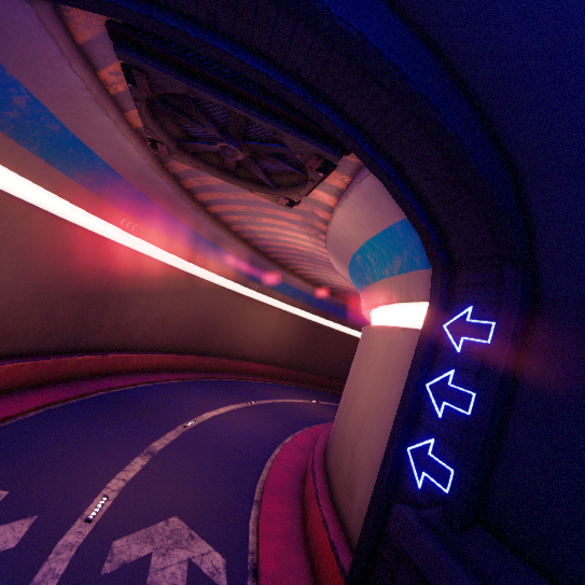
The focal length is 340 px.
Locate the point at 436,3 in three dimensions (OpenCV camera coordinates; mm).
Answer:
(2098, -4194, 4873)

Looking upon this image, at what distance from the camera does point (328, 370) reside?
4563cm

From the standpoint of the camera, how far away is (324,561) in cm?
956

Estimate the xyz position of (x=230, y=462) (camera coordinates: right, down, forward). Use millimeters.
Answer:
(-2752, 7529, 15512)

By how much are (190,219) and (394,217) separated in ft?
49.2

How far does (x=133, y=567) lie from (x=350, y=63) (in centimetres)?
1195

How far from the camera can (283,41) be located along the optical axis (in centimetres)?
630

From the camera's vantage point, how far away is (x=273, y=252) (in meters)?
29.5

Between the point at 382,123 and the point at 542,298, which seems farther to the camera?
the point at 382,123

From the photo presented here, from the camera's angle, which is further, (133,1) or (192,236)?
(192,236)

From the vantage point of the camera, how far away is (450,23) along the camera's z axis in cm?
498

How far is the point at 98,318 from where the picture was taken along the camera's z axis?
1993 cm

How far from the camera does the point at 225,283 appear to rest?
105 ft

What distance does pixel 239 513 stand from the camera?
12019 mm

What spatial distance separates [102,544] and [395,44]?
12.5m

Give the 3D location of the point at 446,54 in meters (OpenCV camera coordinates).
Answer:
(2.46, -3.80, 5.37)

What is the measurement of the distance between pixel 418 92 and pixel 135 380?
22114 mm

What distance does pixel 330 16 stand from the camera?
508cm

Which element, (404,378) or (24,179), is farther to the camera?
(24,179)

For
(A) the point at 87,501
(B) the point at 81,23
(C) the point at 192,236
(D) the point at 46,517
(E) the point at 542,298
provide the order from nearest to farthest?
(E) the point at 542,298, (B) the point at 81,23, (D) the point at 46,517, (A) the point at 87,501, (C) the point at 192,236

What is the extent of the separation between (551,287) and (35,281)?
17978 mm

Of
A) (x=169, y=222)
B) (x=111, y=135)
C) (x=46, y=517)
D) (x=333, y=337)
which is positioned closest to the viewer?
(x=46, y=517)

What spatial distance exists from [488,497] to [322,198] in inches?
428
